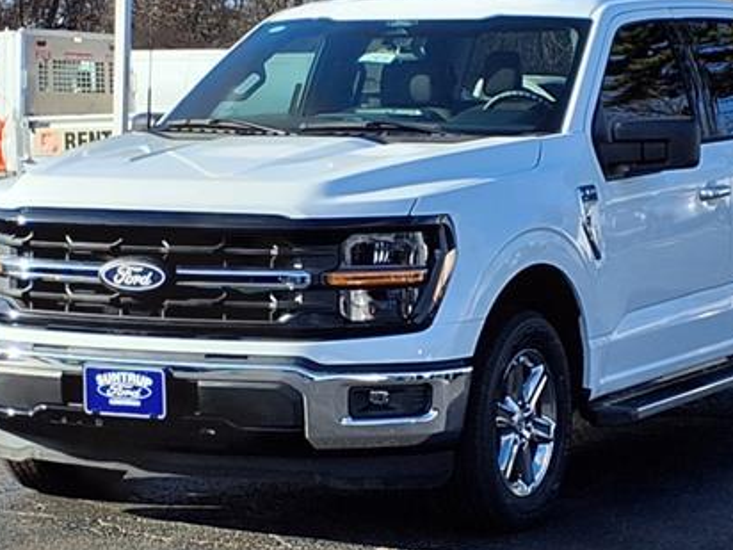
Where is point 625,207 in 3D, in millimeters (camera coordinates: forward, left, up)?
(7146, -1004, 262)

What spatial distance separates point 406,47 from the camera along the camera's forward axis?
25.2 feet

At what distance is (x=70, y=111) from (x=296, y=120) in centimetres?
1486

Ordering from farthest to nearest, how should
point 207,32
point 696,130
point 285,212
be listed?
point 207,32 → point 696,130 → point 285,212

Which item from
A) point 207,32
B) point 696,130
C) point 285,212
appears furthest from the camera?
point 207,32

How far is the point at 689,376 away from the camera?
7772 millimetres

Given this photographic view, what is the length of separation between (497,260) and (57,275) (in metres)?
1.51

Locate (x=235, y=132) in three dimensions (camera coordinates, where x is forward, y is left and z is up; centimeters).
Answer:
(745, 53, 57)

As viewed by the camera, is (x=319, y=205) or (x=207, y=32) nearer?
(x=319, y=205)

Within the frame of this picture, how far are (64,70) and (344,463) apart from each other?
1640 centimetres

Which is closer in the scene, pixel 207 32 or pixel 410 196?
pixel 410 196

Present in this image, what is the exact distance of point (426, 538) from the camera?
21.7ft

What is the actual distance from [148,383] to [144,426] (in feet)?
0.50

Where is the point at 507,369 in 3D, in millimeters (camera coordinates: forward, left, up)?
(6518, -499, -333)

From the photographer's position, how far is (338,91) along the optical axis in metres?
7.59

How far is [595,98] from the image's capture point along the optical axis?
725 cm

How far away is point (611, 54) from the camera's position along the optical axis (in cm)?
754

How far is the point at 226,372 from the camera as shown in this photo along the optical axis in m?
6.03

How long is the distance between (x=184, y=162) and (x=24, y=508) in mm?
1572

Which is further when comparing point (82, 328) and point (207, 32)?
point (207, 32)

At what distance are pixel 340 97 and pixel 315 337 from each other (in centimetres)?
176

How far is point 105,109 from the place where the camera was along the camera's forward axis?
74.6 ft

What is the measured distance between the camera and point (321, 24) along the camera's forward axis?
8151 millimetres
